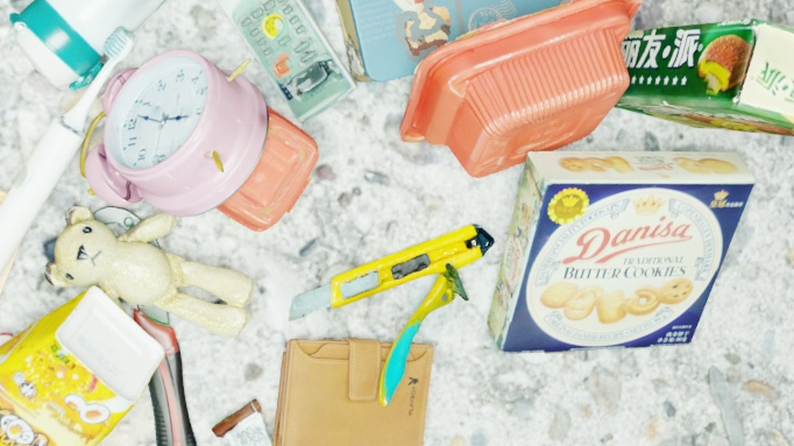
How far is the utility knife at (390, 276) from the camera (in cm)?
89.9
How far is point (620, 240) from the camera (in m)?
0.86
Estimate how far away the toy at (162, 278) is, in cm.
81.0
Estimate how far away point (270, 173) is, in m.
0.79
